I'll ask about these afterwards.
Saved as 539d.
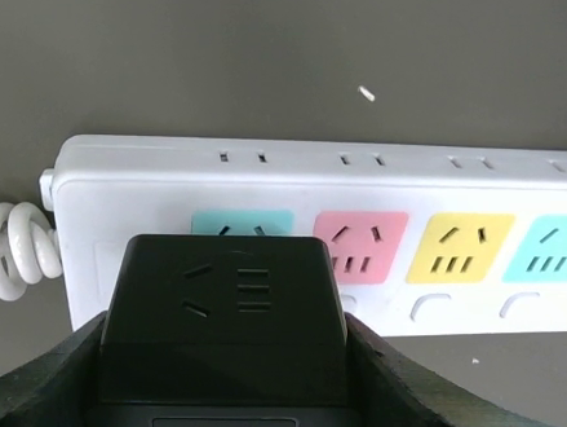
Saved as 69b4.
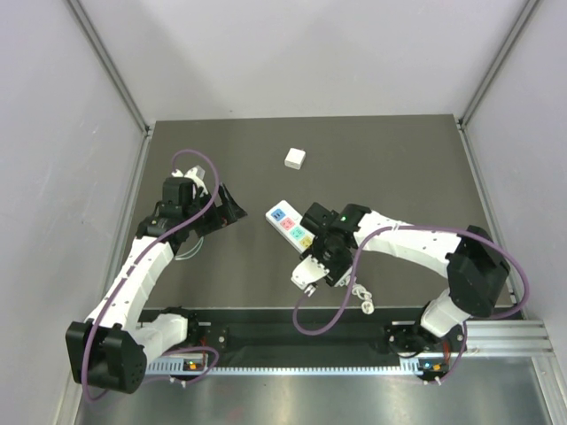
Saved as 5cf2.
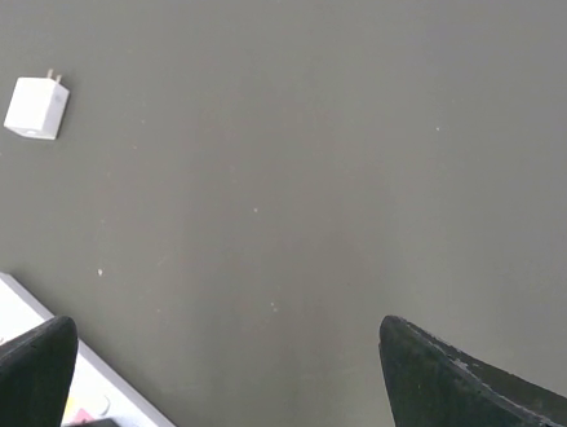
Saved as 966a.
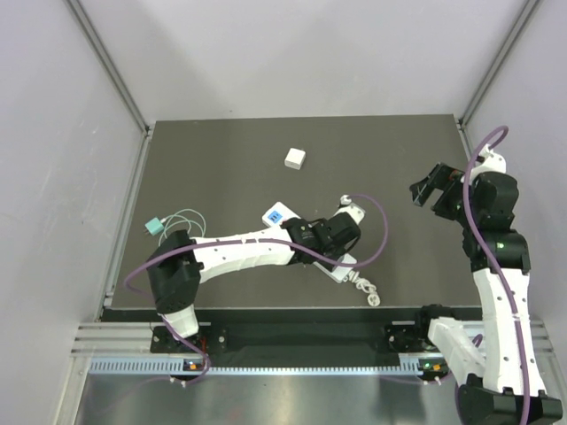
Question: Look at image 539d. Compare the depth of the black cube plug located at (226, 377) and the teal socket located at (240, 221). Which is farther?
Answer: The more distant is the teal socket.

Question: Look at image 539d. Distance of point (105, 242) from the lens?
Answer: Its depth is about 6.5 in.

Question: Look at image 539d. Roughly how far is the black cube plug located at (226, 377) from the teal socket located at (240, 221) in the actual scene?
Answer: Approximately 2.9 in.

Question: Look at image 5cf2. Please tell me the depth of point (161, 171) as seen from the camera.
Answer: It's about 19.3 in away.

